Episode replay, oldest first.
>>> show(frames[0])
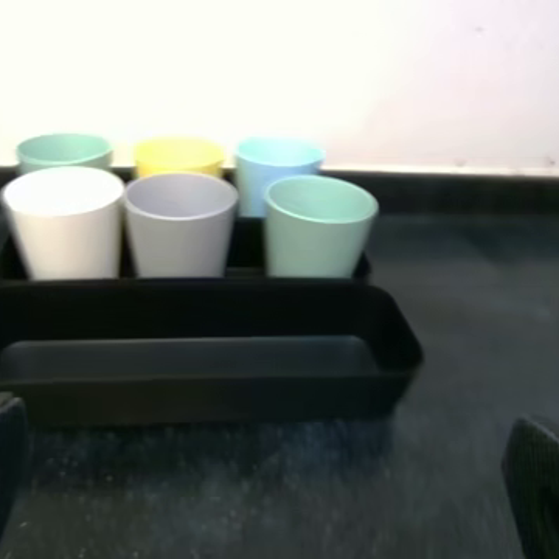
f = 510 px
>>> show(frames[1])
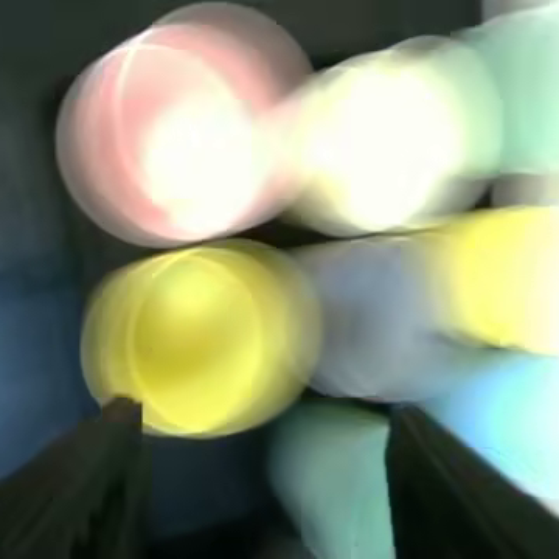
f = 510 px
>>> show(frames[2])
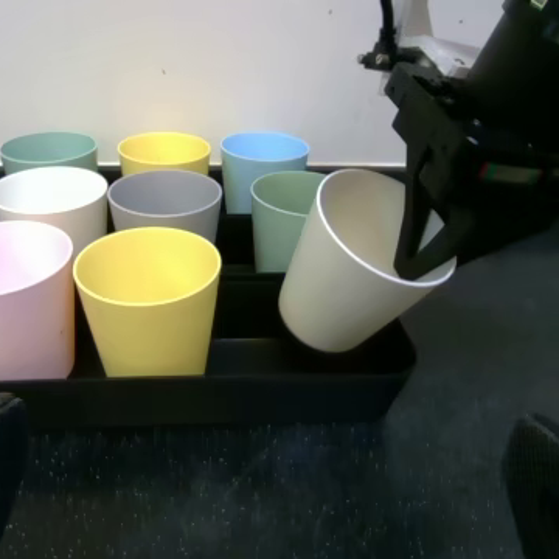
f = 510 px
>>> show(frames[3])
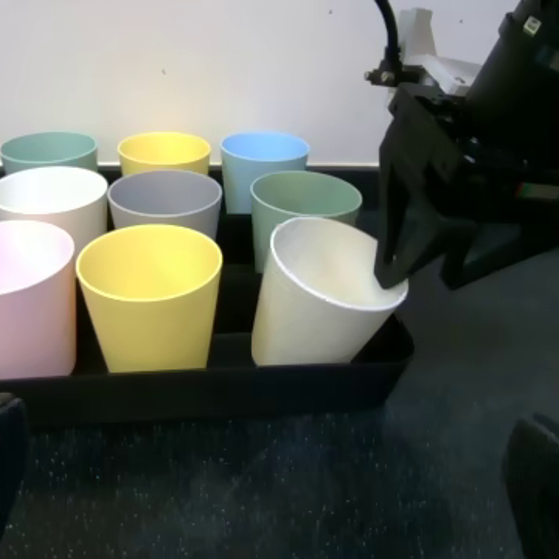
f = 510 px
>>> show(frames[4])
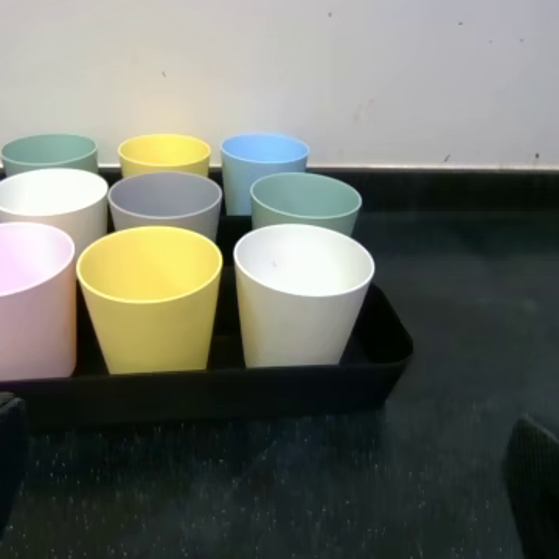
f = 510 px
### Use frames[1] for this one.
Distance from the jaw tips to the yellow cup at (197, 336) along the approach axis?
About 0.103 m

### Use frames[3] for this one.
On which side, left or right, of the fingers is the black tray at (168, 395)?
Left

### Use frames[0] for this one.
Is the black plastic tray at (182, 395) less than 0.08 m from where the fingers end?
No

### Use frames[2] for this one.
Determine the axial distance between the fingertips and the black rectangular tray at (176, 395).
About 0.136 m

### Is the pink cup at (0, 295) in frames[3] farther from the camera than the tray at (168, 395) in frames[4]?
No

